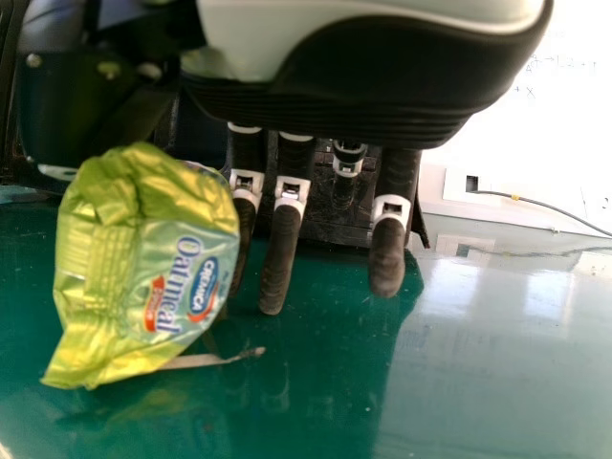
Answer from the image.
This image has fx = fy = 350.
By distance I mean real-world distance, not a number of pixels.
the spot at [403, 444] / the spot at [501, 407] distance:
0.033 m
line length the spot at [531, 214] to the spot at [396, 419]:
0.689 m
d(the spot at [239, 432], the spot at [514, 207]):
0.710 m
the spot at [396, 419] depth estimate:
0.074 m
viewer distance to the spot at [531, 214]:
0.627 m
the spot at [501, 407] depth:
0.076 m
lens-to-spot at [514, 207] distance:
0.641 m
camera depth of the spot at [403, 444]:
0.064 m
